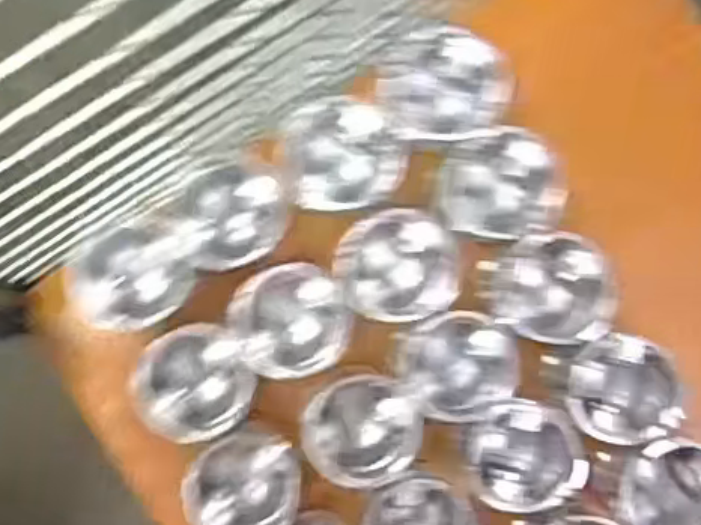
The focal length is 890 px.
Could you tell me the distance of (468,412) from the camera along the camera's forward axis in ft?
2.38

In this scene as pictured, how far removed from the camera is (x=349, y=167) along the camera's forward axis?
75.7cm

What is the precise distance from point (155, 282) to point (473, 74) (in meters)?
0.31

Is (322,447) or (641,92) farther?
(641,92)

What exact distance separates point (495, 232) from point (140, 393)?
0.32 m

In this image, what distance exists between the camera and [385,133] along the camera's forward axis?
28.84 inches

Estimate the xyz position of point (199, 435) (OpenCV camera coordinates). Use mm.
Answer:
(-123, 141, 710)

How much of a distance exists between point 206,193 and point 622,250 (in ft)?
1.31

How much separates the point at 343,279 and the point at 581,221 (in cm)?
27.5

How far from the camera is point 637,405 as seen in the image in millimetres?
771

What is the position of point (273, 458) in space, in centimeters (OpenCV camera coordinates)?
(-6.4, 16.1, 72.2)

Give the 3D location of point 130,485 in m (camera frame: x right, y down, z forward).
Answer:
(-0.195, 0.197, 0.764)

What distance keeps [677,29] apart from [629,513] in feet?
1.41

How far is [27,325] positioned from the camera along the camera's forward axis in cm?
77.8

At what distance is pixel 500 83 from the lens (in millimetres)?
726

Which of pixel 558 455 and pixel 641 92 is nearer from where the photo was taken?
pixel 558 455

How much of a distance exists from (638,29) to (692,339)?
0.943 feet

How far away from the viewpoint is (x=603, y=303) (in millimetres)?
728

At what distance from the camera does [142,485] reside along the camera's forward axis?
76.7 cm

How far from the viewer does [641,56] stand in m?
0.85
